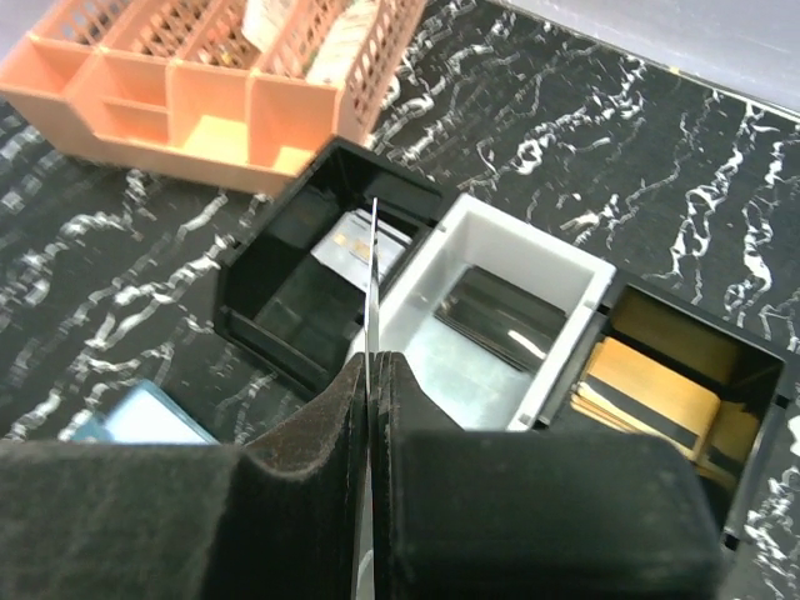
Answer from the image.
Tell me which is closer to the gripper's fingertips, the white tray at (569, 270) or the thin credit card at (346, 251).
white tray
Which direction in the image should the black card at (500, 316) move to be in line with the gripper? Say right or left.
left
